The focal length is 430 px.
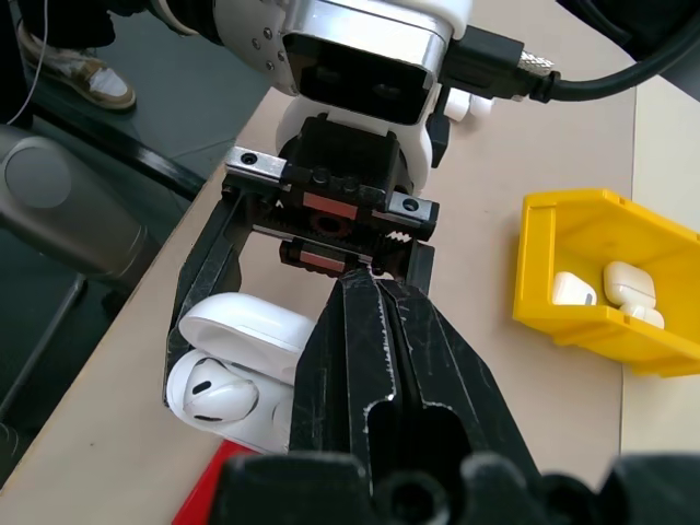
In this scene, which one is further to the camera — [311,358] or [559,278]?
[559,278]

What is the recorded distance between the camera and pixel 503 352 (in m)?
0.34

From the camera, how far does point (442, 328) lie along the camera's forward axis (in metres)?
0.07

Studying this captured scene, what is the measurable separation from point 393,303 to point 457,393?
0.068 feet

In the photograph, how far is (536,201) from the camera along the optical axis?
0.36m

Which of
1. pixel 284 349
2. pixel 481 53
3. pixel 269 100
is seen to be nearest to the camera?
pixel 284 349

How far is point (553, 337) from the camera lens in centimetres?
35.3

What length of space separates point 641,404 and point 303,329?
0.39m

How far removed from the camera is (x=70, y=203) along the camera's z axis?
1.310ft

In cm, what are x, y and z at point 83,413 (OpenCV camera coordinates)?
(-14.6, 8.6, 23.9)

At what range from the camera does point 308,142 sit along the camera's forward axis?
0.15 metres

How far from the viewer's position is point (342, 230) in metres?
0.16

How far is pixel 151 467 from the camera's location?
0.24 meters

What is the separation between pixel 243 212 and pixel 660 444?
408mm

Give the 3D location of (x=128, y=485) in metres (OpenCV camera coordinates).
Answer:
(-0.119, 0.123, 0.234)

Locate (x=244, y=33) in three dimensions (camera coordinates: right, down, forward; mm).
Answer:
(-50, -112, 213)

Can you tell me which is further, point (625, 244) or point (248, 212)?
point (625, 244)

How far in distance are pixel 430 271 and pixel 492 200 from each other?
261 mm

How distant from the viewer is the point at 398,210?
0.15 metres

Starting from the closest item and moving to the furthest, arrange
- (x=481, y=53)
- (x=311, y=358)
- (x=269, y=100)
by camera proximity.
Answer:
(x=311, y=358) → (x=481, y=53) → (x=269, y=100)

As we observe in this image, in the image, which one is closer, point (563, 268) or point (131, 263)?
point (563, 268)

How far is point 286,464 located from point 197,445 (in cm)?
23.7

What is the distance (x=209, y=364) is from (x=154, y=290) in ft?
0.62
